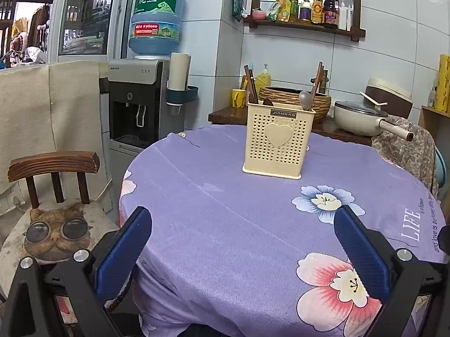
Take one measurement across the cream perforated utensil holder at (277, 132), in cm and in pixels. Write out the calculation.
Physical span ≈ 13.0 cm
Edge pixels: (246, 136), (307, 143)
Span in the image = √((307 - 246)² + (143 - 136)²) = 61 px
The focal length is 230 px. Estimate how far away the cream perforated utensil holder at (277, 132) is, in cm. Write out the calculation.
Distance = focal length · physical span / span in the image = 230 · 13.0 / 61 = 49.0 cm
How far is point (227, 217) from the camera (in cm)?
33.8
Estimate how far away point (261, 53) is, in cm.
140.1
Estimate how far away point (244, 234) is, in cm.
30.4
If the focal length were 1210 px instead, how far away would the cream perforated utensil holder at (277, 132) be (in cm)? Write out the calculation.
Distance = focal length · physical span / span in the image = 1210 · 13.0 / 61 = 257.9 cm
